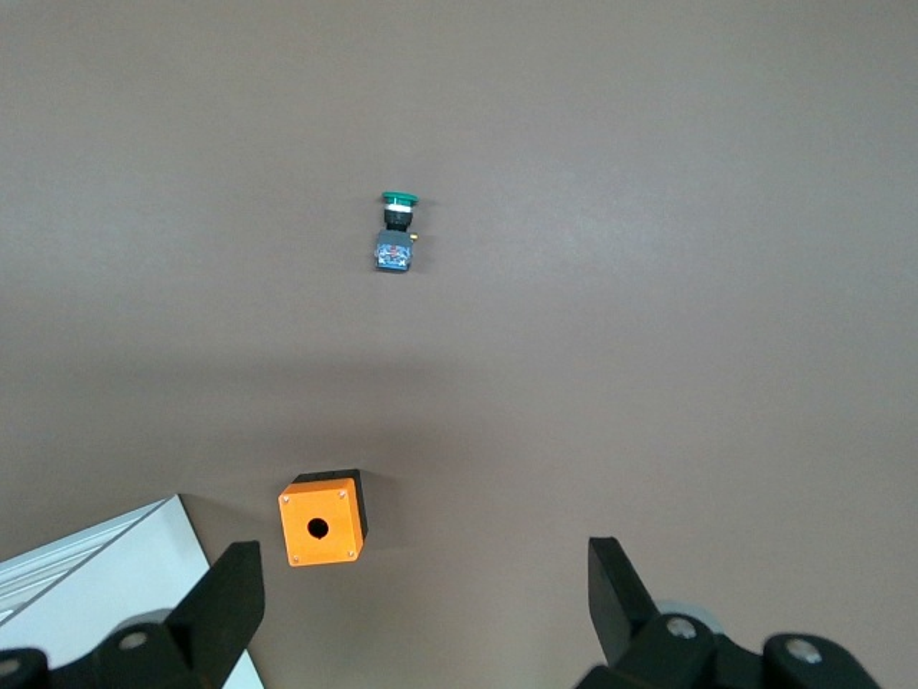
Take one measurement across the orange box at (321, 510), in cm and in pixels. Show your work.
Real size ≈ 9.5 cm
Opposite edges: (318, 472), (327, 562)
Apparent size = √((327 - 318)² + (562 - 472)²) = 90 px
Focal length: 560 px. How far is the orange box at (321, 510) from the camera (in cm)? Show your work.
Depth = focal length × real size / apparent size = 560 × 9.5 / 90 = 59.1 cm
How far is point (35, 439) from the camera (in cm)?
62.6
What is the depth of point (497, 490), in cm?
62.6
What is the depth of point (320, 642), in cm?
65.4
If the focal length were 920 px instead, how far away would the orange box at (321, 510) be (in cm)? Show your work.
Depth = focal length × real size / apparent size = 920 × 9.5 / 90 = 97.1 cm
